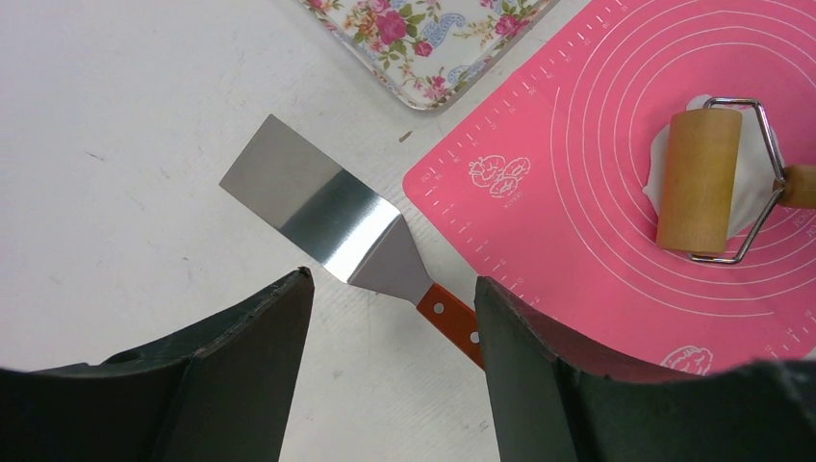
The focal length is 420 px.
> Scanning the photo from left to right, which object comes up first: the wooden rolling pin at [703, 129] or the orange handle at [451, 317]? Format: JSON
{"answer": "the orange handle"}
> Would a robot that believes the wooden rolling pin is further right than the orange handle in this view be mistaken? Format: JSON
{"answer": "no"}
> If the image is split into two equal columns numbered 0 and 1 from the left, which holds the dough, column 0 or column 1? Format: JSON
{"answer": "column 1"}
